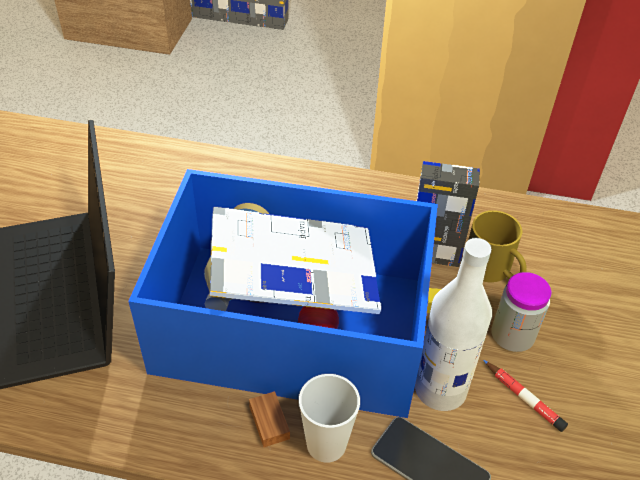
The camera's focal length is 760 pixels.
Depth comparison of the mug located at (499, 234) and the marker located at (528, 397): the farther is the mug.
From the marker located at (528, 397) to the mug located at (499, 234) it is 29.5 centimeters.
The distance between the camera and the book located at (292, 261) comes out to 105.1 centimeters.
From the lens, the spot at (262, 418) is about 103.6 centimeters away.
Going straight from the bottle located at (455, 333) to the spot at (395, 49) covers 159.5 centimeters.
